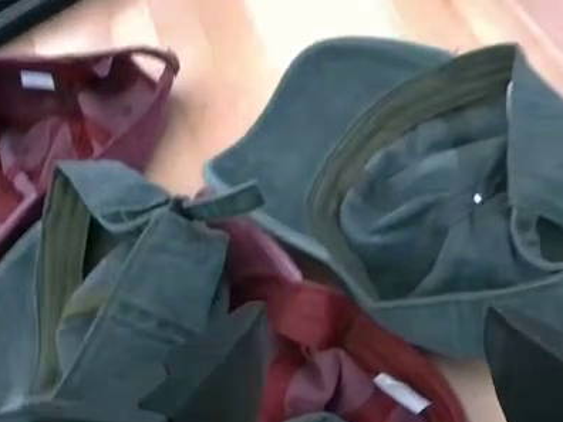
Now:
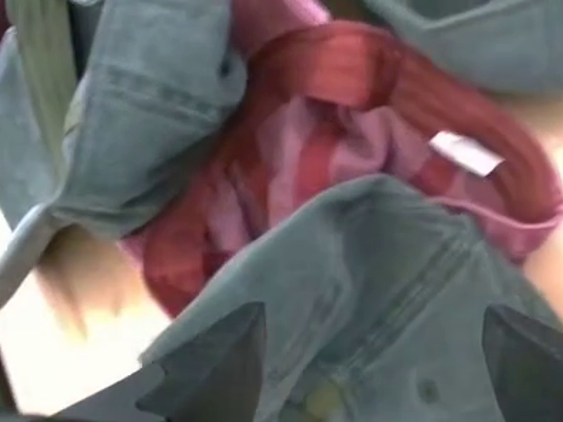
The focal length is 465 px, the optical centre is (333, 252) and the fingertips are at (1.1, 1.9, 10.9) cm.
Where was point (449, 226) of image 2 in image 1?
out of view
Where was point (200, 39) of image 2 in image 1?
[198, 283]
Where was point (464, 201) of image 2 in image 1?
out of view
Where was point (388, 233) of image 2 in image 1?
out of view
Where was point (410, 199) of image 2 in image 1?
out of view
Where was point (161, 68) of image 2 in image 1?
[164, 305]
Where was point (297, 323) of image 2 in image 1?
out of view
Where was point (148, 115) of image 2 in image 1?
[144, 340]
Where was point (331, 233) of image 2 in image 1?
out of view
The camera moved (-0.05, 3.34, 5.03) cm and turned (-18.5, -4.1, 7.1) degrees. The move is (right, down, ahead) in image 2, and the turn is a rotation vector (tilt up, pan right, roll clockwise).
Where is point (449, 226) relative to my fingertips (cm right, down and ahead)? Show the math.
Match in image 1: out of view, so can't triangulate
Depth ≈ 19.5 cm
Right of the camera = (x − centre x) × depth ÷ focal length = (449 − 333) × 19.5 ÷ 465 = 4.9 cm
Down from the camera = (y − centre y) × depth ÷ focal length = (226 − 252) × 19.5 ÷ 465 = -1.1 cm
From the fingertips = (right, down, depth) − fingertips = (4.9, -1.1, 19.5) − (1.1, 1.9, 10.9) = (3.8, -3.0, 8.6) cm
Would the fingertips close on that exact spot? no
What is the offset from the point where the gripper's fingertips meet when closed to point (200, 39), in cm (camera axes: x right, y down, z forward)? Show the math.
Match in image 1: (198, 283)
Lens distortion: small
Corrected for the turn = (198, 283) rotated by (18.5, 4.1, -7.1) degrees = (226, 146)
Shift in y = 146 − 39 = 107 px
Pixels from centre = 146 − 252 = -106 px
Depth = (focal length × move down − pixels from centre × move ahead) ÷ shift = (465 × 3.34 − (-106) × 5.03) ÷ 107 = (1553.1 − (-533.18)) ÷ 107 = 2086.28 ÷ 107 = 19.5 cm
Right of the camera = (x − centre x) × depth ÷ focal length = (200 − 333) × 19.5 ÷ 465 = -5.6 cm
Down from the camera = (y − centre y) × depth ÷ focal length = (39 − 252) × 19.5 ÷ 465 = -8.9 cm
From the fingertips = (right, down, depth) − fingertips = (-5.6, -8.9, 19.5) − (1.1, 1.9, 10.9) = (-6.7, -10.8, 8.6) cm
Would the fingertips close on that exact spot? no
